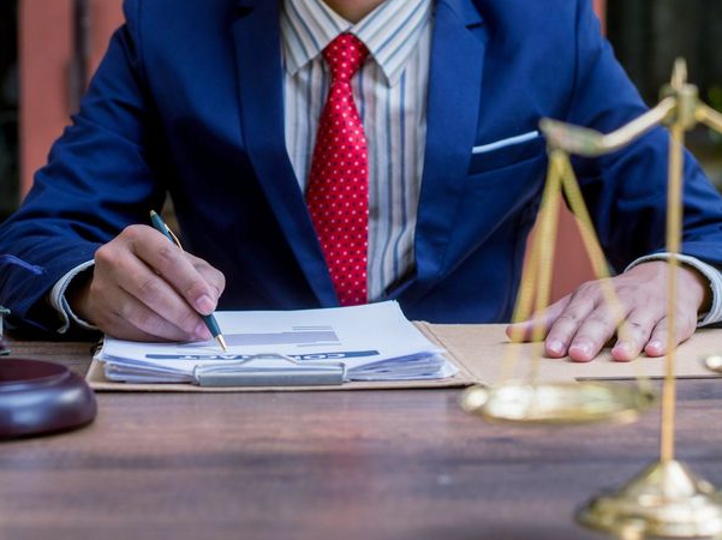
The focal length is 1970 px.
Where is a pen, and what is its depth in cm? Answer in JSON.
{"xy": [174, 239], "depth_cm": 137.6}
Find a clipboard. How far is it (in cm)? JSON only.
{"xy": [273, 376], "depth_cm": 122.3}
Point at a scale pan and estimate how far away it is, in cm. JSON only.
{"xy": [558, 403], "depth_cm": 94.1}
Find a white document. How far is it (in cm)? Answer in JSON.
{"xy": [296, 341], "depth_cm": 131.9}
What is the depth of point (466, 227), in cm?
163.7
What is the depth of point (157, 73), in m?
1.674
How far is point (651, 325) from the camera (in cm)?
135.1
